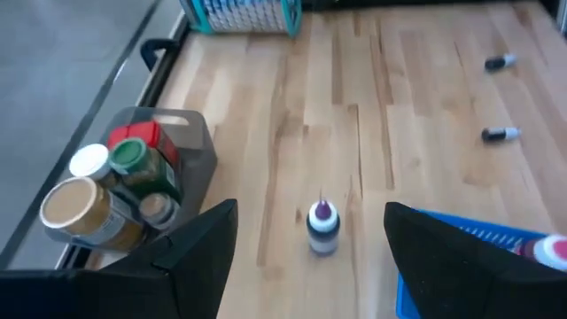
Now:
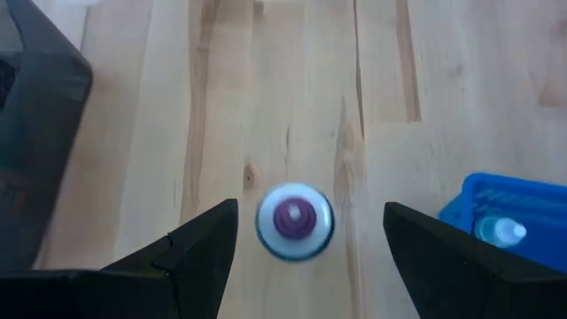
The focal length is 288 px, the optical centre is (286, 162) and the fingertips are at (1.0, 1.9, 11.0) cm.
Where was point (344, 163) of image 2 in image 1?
[351, 212]
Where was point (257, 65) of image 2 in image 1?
[304, 157]
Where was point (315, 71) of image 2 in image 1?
[336, 161]
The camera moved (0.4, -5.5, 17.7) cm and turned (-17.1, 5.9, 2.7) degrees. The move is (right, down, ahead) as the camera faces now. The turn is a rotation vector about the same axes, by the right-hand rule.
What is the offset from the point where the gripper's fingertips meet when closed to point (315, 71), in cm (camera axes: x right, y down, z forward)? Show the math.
Same point in image 1: (336, 161)
Lens distortion: small
With the camera's turn undone = (336, 161) rotated by (17.1, -5.9, -2.7) degrees = (305, 71)
Parallax in x = 305 - 315 = -10 px
Pixels from centre = 305 - 286 = 19 px
Depth = (focal length * move right - pixels from centre * move ahead) / parallax = (288 * 0.4 - 19 * 17.7) / (-10) = (115.2 - 336.3) / (-10) = -221.1 / (-10) = 22.1 cm
Right of the camera = (x - centre x) * depth / focal length = (315 - 286) * 22.1 / 288 = 2.2 cm
Down from the camera = (y - centre y) * depth / focal length = (71 - 162) * 22.1 / 288 = -7.0 cm
Offset = (right, down, depth) - fingertips = (2.2, -7.0, 22.1) - (1.0, 1.9, 11.0) = (1.2, -8.9, 11.1) cm
Between the fingers? no
